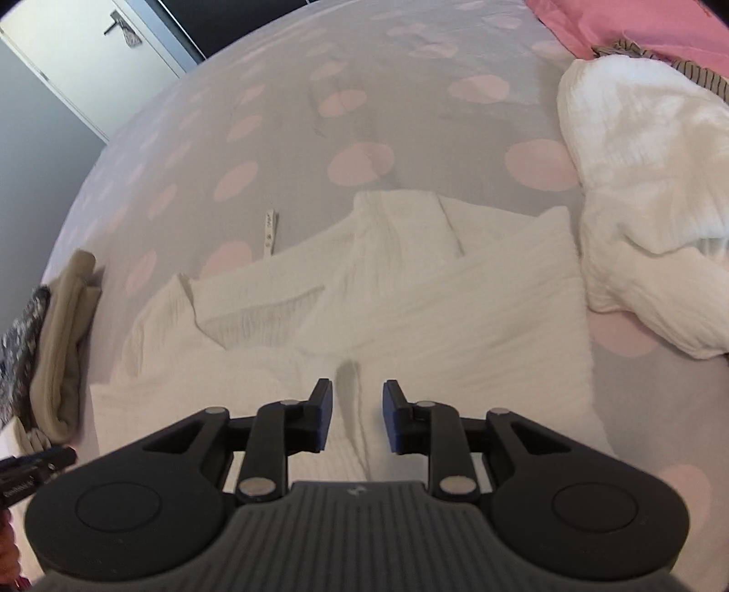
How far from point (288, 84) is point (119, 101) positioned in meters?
2.141

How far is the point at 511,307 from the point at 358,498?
0.171 meters

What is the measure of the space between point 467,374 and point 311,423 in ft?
0.418

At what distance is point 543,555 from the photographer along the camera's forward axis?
0.035 metres

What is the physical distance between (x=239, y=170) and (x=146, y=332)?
0.794ft

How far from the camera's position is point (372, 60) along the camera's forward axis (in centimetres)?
43.9

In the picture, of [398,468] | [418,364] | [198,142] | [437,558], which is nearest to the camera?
[437,558]

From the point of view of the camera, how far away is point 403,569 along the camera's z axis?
0.037 meters

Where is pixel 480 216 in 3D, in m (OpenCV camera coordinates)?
(0.099, -0.072, 0.252)

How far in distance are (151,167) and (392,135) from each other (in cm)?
54.9

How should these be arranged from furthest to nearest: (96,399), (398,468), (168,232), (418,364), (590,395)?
1. (168,232)
2. (96,399)
3. (418,364)
4. (398,468)
5. (590,395)

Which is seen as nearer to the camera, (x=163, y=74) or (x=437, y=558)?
(x=437, y=558)

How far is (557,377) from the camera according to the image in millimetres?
167

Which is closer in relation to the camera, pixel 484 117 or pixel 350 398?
pixel 350 398

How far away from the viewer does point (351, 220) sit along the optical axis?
0.978 ft

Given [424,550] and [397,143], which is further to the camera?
[397,143]

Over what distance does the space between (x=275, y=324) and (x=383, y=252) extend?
10.7cm

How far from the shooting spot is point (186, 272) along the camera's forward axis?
359mm

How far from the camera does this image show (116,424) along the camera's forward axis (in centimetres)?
27.2

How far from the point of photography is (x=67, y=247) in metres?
0.672

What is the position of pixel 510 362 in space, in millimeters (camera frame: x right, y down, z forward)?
(90, 33, 183)

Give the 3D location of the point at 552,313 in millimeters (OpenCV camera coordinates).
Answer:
(117, 5, 179)

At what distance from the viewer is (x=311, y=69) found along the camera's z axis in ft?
1.641
